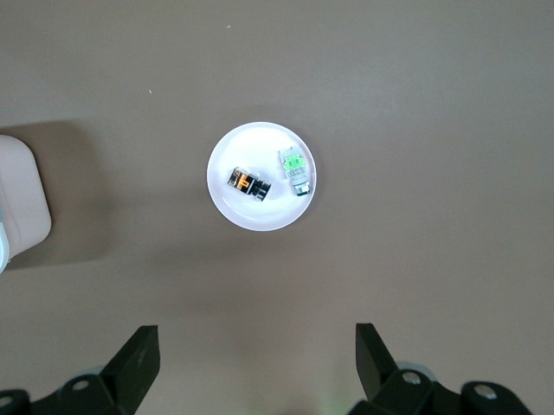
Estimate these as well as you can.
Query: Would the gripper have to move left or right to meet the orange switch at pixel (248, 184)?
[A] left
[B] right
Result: A
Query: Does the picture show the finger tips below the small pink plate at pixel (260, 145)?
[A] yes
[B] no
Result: A
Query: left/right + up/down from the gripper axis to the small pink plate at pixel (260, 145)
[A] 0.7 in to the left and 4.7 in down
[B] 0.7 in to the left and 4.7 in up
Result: B
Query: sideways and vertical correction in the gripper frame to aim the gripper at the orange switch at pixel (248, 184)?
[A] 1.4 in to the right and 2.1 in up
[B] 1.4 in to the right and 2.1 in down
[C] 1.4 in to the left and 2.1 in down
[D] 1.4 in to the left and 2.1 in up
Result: D
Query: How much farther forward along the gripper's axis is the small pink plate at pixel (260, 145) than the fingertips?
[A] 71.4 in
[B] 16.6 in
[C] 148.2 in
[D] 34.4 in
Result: B
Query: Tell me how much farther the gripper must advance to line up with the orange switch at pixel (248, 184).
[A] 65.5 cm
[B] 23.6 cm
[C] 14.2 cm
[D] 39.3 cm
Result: D
